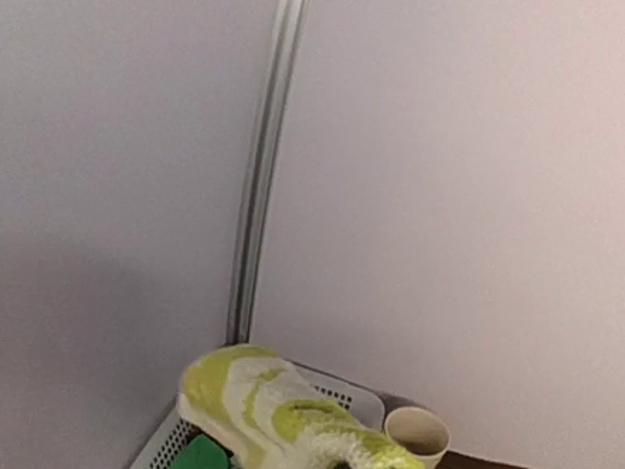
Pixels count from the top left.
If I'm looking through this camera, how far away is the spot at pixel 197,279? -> about 58.3 cm
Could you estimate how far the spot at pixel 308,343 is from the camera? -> about 73.6 cm
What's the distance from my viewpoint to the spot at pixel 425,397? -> about 70.6 cm
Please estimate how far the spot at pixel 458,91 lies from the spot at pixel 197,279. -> about 39.7 cm
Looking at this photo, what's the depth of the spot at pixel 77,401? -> about 38.5 cm
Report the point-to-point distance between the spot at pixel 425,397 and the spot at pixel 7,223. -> about 63.5 cm
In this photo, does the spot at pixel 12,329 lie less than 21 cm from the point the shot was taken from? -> no
